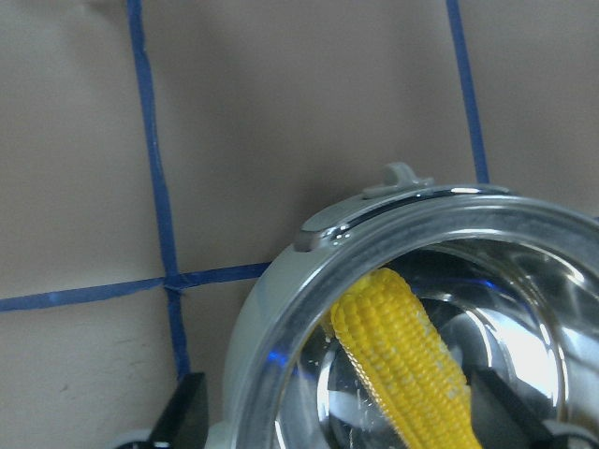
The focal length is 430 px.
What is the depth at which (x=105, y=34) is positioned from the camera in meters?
0.304

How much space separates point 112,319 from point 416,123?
0.262 metres

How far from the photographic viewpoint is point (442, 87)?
336mm

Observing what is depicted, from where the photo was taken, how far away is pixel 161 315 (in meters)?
0.303

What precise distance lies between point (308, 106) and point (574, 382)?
256mm

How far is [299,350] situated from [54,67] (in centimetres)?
26.1

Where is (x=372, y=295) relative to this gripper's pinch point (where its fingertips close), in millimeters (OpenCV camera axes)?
(24, -21, 66)

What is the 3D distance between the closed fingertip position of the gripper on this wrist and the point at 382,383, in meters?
0.079

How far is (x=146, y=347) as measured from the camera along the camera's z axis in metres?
0.301

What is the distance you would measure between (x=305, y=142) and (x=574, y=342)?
0.721 feet

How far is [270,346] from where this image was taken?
17.9cm

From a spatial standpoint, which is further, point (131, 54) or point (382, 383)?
point (131, 54)

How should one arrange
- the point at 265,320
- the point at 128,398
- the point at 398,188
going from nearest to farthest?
the point at 265,320
the point at 398,188
the point at 128,398

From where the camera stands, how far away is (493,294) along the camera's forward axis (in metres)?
0.285

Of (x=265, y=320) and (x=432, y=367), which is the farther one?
(x=432, y=367)

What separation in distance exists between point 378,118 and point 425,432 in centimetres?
21.5

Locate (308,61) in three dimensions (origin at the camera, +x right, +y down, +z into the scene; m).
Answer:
(0.005, -0.123, 0.322)

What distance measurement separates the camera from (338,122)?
1.063 ft

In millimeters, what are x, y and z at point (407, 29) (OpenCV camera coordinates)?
(81, -151, 334)

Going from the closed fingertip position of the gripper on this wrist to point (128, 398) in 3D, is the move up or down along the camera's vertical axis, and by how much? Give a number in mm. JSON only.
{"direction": "down", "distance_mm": 62}

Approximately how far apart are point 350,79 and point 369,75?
0.049ft

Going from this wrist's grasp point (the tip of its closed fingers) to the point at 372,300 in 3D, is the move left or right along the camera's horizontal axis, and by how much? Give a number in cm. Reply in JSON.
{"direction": "right", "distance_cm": 2.4}

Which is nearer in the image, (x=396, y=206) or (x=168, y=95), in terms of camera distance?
(x=396, y=206)

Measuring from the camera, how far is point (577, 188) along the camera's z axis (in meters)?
0.348

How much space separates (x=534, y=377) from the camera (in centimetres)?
29.0

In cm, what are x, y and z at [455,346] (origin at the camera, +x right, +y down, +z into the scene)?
(10.5, 8.2, 29.6)

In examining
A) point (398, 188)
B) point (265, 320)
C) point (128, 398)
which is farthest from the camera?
point (128, 398)
